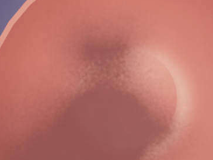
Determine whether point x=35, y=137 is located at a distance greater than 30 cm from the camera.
No.
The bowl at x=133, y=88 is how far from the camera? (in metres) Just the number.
0.176
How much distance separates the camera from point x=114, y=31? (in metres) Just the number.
0.169
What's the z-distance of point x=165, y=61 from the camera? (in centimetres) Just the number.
17.4
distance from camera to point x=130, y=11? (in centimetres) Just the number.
15.9
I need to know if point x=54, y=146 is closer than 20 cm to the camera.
Yes.
